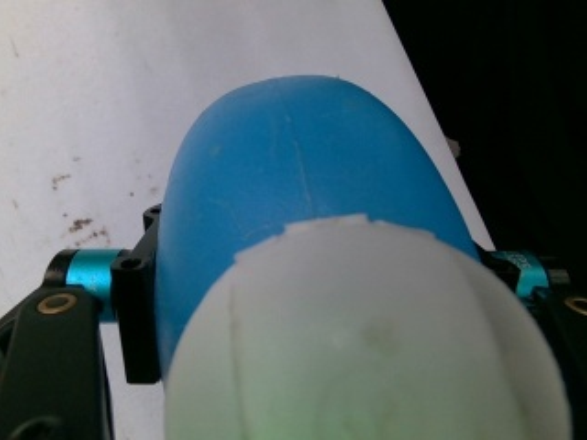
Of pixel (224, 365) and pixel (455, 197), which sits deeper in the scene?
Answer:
Pixel (455, 197) sits farther back.
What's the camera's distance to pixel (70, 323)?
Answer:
Looks like 7.4 cm.
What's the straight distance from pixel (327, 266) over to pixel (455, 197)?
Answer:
Around 21.2 cm.
